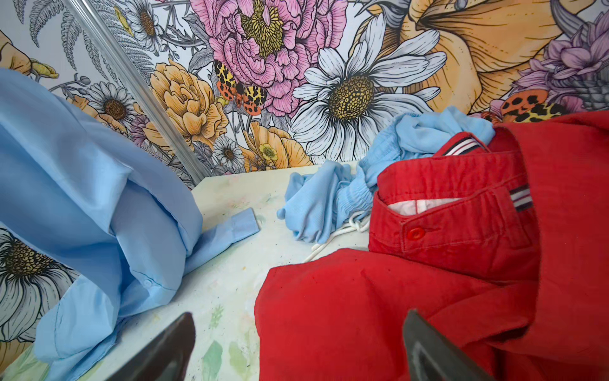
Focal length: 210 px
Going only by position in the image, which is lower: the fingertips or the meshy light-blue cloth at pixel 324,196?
The fingertips
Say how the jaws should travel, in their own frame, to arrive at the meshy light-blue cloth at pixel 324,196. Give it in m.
Right by 0.045 m, then down by 0.062 m, then forward by 0.249 m
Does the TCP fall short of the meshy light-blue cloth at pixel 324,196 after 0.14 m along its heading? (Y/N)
Y
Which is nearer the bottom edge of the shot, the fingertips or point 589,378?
Point 589,378
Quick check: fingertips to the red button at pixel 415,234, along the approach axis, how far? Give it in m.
0.106 m
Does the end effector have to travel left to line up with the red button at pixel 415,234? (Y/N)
N
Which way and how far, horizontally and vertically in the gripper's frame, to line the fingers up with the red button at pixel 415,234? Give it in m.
Right by 0.114 m, then down by 0.032 m
